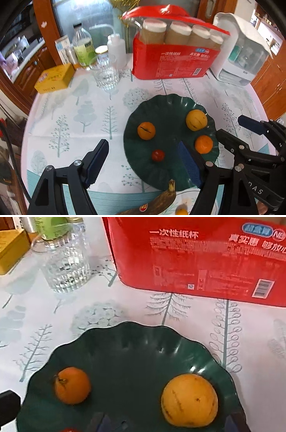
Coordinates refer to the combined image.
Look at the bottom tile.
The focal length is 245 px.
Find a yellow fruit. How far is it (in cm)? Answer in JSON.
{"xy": [189, 400], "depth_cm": 21.5}
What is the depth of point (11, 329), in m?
0.324
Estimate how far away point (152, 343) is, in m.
0.289
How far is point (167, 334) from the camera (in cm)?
28.7
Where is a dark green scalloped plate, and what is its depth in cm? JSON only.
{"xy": [126, 366], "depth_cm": 28.1}
